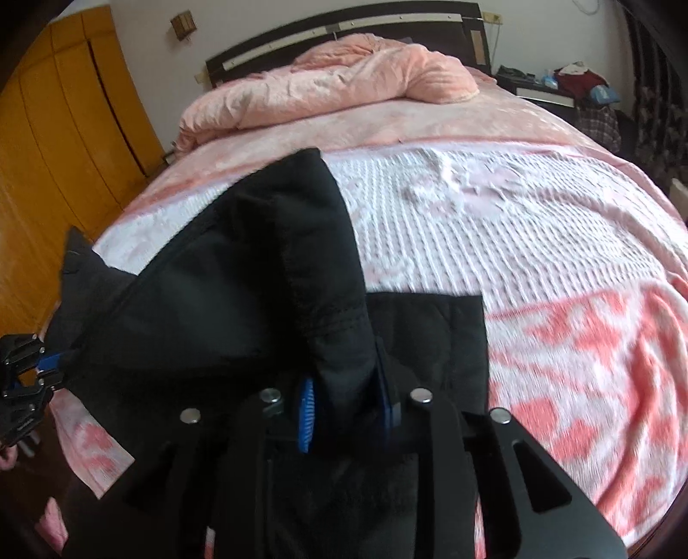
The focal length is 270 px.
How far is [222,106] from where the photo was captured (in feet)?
2.865

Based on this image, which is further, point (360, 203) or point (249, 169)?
point (249, 169)

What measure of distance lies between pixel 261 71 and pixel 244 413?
2078 millimetres

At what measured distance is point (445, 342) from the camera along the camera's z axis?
0.168 metres

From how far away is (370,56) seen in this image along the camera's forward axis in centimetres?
65.9

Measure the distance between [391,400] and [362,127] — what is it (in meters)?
0.628

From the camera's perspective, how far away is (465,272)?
20.6 centimetres

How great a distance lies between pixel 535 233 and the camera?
0.211 metres

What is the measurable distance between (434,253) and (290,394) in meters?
0.189

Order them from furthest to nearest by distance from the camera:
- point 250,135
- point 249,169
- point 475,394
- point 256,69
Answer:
1. point 256,69
2. point 250,135
3. point 249,169
4. point 475,394

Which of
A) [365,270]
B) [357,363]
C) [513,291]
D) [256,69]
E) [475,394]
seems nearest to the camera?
[357,363]

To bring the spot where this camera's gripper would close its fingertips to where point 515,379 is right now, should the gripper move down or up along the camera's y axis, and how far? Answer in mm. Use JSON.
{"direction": "down", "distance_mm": 27}

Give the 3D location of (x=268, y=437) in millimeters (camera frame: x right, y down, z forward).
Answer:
(-21, 42, 61)

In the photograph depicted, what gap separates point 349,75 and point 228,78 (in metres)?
1.423

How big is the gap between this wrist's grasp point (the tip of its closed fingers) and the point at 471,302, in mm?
112

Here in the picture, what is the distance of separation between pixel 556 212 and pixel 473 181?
4.53 inches

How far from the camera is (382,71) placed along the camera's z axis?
2.082 ft

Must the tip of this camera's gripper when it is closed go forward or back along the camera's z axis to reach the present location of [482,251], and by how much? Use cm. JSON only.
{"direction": "forward", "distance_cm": 8.6}

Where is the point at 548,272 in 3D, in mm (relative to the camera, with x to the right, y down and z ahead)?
(178, -9, 179)

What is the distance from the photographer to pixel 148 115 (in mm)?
1589

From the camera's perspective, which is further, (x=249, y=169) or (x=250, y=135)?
(x=250, y=135)

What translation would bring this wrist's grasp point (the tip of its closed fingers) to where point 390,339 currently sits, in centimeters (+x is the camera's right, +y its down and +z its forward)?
(3.1, 0.3, 5.0)

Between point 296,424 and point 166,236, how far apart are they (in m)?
0.503

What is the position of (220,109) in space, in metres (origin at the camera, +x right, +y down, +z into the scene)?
(-0.546, -0.761, 0.883)

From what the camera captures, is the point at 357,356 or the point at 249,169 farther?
the point at 249,169

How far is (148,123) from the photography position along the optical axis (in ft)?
5.282

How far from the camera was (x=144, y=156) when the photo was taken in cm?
164.8
